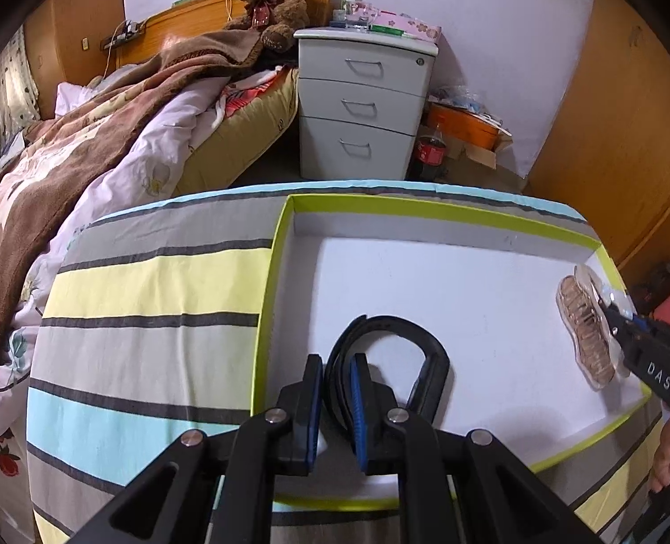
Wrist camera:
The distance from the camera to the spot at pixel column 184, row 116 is 42 cm.
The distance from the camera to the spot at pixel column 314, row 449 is 7 cm.
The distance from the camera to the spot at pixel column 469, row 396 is 12 cm.
